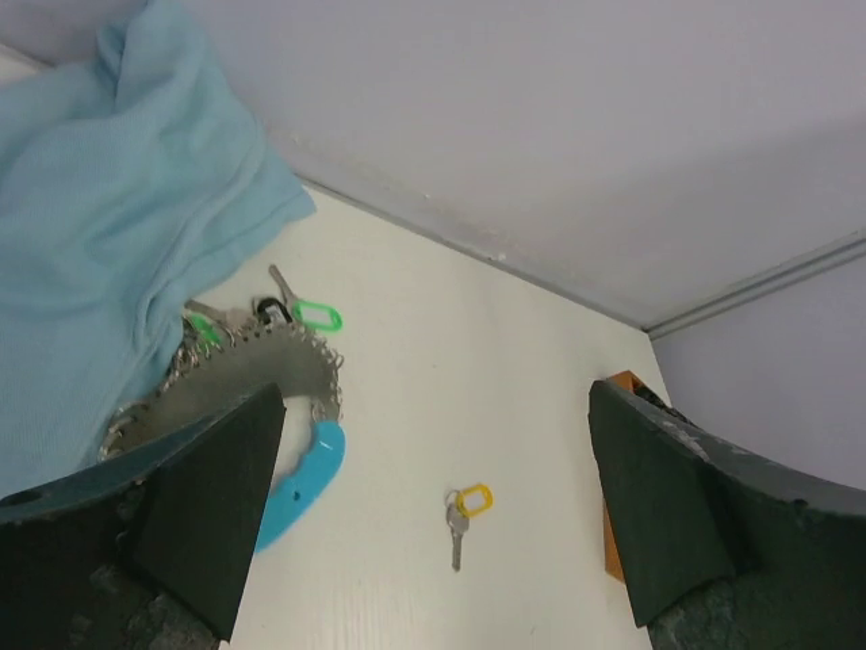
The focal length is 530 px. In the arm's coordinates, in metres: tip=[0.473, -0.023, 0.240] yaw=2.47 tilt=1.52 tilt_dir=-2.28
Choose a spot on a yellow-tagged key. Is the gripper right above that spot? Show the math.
Yellow-tagged key: at (467, 508)
Going straight down, the gripper lands at: (155, 543)
Offset right in the image ~ 0.245 m
Offset up in the image ~ 0.070 m
Image right, in the arm's axes = (cos(yaw), sin(yaw)) = (cos(2.47), sin(2.47)) = (-0.783, 0.622)
Image up, in the arm's axes = (-sin(yaw), cos(yaw)) = (-0.622, -0.783)
Move = offset right * image right + offset up * image up = 0.245 * (-0.783, 0.622) + 0.070 * (-0.622, -0.783) = (-0.235, 0.098) m
New position = tip + move = (0.473, -0.023) + (-0.235, 0.098) = (0.238, 0.075) m
Length of the move = sqrt((-0.235)**2 + 0.098**2) = 0.255 m
Lined up (within 0.02 m)? 0.255 >= 0.02, so no
